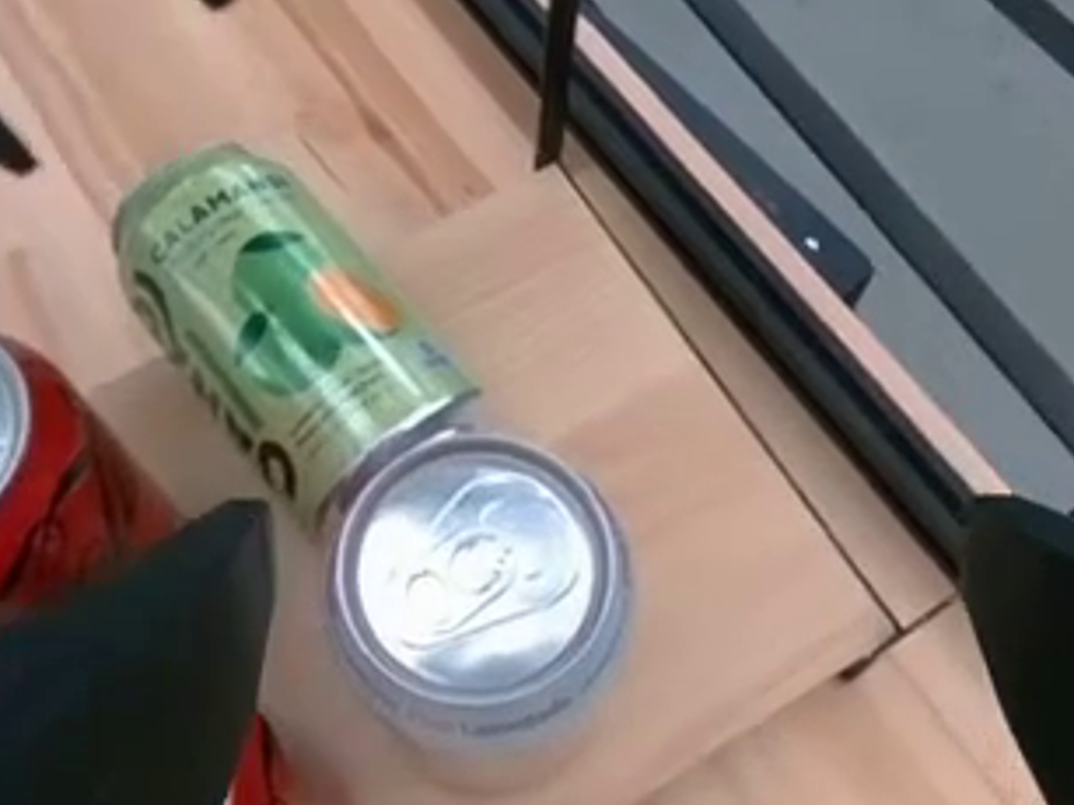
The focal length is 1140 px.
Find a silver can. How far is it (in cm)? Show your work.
Pixel: (477, 610)
Edges: (371, 478), (594, 715)
Apparent size = sqrt((594 - 371)^2 + (715 - 478)^2) = 325 px
True size: about 6.6 cm
Depth = focal length * true size / apparent size = 1140 * 6.6 / 325 = 23.2 cm
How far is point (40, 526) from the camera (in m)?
0.24
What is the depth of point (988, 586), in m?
0.10
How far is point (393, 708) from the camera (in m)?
0.23
